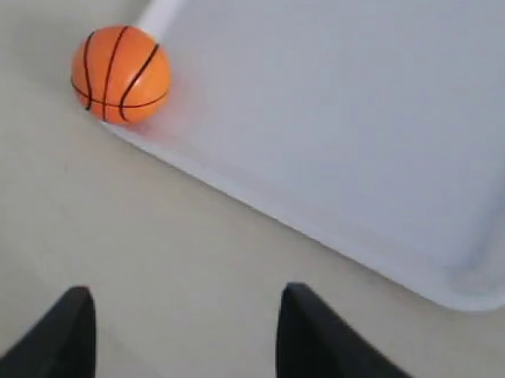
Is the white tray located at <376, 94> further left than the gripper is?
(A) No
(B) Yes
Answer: (A) No
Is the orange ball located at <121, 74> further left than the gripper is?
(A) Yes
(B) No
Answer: (A) Yes
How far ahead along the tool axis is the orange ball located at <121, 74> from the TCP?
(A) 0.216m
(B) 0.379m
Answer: (A) 0.216m
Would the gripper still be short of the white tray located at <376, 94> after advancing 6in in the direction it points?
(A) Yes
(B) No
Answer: (A) Yes
